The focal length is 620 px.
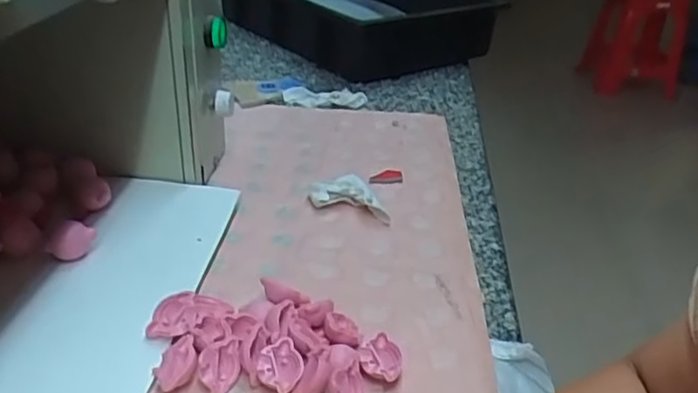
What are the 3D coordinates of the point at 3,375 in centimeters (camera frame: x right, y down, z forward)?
(-24.4, 12.7, 44.0)

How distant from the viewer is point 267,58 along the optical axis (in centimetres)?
103.9

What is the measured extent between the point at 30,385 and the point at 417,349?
0.916ft

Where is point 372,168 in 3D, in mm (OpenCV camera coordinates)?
(25, -30, 669)

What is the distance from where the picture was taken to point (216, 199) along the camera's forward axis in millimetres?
571

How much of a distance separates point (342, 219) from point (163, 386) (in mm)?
241

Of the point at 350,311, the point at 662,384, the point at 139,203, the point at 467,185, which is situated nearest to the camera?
the point at 662,384

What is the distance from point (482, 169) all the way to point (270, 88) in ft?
1.102

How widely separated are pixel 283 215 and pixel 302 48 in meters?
0.473

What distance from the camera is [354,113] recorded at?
0.797 m

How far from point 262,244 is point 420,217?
0.155m

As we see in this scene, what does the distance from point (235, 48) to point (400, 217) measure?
579 millimetres

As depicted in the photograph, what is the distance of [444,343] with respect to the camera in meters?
0.439

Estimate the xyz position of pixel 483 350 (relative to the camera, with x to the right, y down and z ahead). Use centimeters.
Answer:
(9.4, 10.7, 43.1)

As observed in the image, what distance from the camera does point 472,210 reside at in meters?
0.599

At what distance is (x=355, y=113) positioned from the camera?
79.5 centimetres

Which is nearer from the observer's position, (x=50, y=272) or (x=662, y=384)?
(x=662, y=384)

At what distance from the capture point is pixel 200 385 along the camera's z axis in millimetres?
389

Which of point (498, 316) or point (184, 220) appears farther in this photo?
point (184, 220)

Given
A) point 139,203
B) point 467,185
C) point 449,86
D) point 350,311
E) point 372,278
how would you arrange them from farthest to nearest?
1. point 449,86
2. point 467,185
3. point 139,203
4. point 372,278
5. point 350,311

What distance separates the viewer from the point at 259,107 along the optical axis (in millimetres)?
835

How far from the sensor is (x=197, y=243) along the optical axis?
1.705 ft

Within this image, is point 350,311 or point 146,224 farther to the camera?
point 146,224
